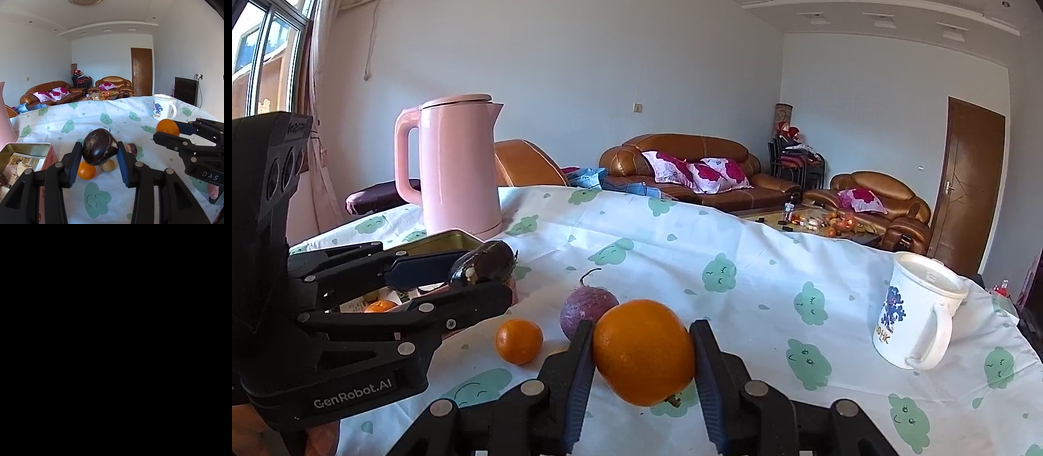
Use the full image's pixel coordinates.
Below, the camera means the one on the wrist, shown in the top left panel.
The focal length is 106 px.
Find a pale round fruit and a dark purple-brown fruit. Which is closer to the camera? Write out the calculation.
Pale round fruit: pixel (108, 165), depth ≈ 18.4 cm
Dark purple-brown fruit: pixel (100, 149), depth ≈ 10.1 cm
Compare the depths: 10.1 < 18.4
Closer: dark purple-brown fruit
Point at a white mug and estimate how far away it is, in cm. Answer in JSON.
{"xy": [162, 106], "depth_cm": 35.1}
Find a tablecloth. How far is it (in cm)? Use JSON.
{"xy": [97, 201], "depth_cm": 12.9}
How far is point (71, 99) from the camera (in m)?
2.732
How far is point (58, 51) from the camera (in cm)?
324.5
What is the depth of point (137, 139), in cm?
28.0
